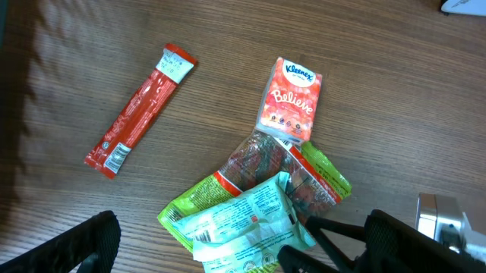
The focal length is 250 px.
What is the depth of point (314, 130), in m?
0.282
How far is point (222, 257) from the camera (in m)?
0.231
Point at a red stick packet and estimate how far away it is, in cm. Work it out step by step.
Position in the image: (105, 158)
Opposite edges: (98, 170), (183, 50)
Size in the image = √((183 - 98)² + (170 - 50)²) = 147 px
True size ≈ 15.3 cm
Depth = focal length × true size / size in the image = 250 × 15.3 / 147 = 26.0 cm
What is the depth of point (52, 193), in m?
0.256
